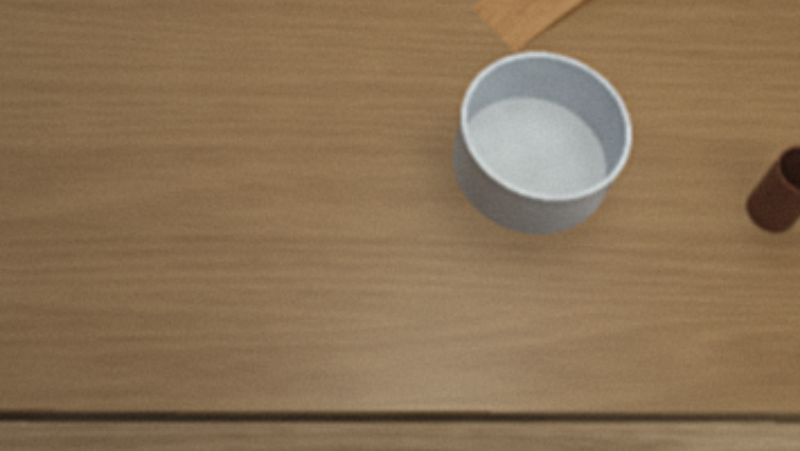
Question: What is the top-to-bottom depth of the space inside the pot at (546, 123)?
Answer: 6.9 centimeters.

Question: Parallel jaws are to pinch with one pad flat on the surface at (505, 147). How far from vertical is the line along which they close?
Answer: 0°.

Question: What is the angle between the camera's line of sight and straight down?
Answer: 27°.

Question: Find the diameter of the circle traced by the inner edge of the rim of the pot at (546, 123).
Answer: 14.7 centimeters.

